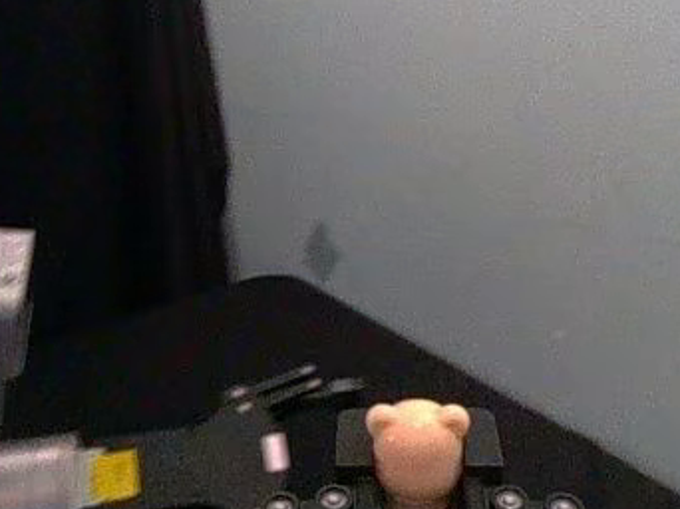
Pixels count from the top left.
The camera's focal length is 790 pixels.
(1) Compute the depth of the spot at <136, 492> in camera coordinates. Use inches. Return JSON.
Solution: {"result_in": 14.9}
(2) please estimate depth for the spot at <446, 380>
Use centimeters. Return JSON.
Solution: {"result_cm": 69.6}
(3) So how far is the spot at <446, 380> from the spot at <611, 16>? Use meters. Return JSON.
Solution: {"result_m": 0.346}
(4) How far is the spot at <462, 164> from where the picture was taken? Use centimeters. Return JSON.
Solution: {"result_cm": 64.4}
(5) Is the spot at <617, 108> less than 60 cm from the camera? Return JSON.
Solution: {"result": true}
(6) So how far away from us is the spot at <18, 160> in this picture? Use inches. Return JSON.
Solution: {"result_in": 36.9}
